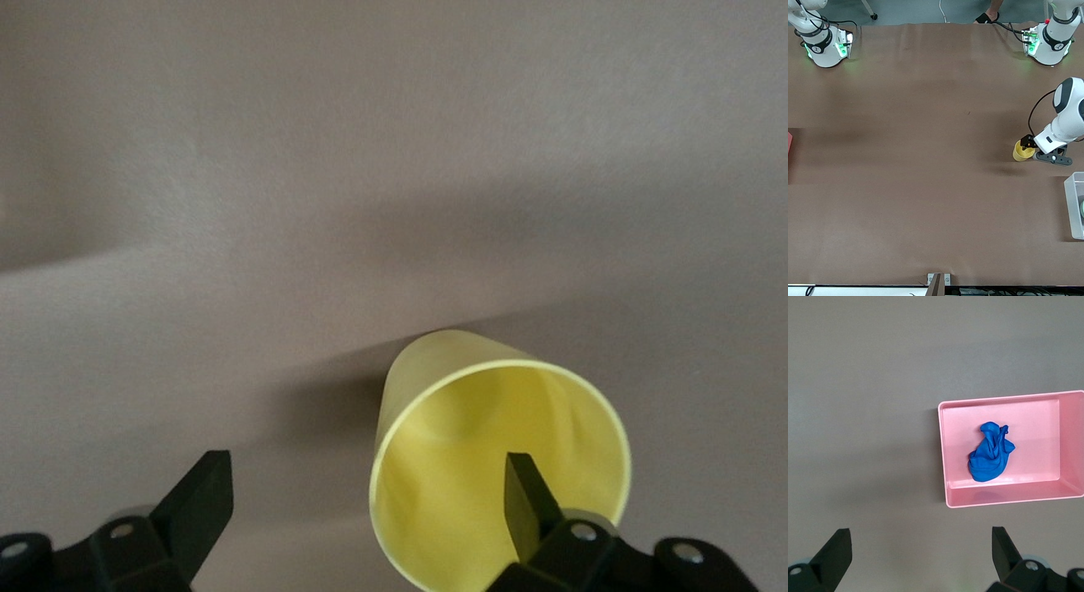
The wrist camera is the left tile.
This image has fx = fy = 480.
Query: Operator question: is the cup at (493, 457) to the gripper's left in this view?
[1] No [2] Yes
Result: [1]
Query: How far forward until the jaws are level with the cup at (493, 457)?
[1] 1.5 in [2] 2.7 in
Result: [1]
